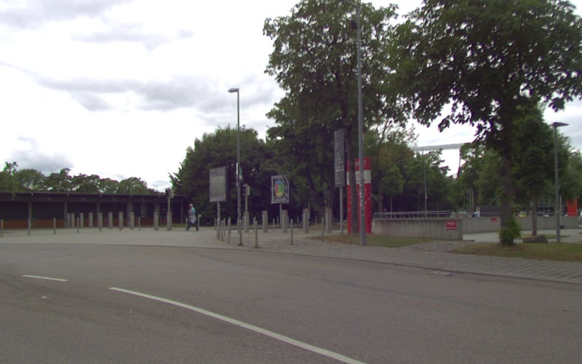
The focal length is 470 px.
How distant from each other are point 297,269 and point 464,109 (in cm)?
715

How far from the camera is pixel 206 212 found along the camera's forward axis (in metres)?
49.5

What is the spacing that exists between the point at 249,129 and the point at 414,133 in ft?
76.6

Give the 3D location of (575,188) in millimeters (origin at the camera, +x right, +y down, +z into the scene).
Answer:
(34879, 853, 58937)

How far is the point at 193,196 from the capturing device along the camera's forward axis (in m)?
55.3

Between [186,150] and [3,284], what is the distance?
4391 cm

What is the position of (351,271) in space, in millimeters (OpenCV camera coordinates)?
(1289, 1836, 10001)

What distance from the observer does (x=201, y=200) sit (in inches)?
1982

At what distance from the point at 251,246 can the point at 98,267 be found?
6.33m

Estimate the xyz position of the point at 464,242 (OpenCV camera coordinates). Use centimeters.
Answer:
(565, 190, 1547)

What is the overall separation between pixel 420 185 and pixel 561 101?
60.1m

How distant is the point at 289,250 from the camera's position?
587 inches

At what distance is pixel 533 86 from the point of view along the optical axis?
1209cm

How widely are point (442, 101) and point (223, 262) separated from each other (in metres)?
7.07

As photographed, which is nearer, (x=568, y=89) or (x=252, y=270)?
(x=252, y=270)

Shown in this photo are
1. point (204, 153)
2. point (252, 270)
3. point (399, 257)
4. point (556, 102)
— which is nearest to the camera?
point (252, 270)

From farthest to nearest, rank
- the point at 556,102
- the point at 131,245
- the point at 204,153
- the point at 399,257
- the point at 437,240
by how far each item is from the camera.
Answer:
the point at 204,153
the point at 131,245
the point at 437,240
the point at 556,102
the point at 399,257

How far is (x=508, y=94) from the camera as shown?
46.3ft

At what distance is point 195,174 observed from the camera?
52436mm

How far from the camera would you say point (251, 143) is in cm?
5282

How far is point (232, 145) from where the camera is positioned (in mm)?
49245

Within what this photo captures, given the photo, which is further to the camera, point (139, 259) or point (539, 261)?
point (139, 259)

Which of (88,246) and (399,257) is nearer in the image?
(399,257)
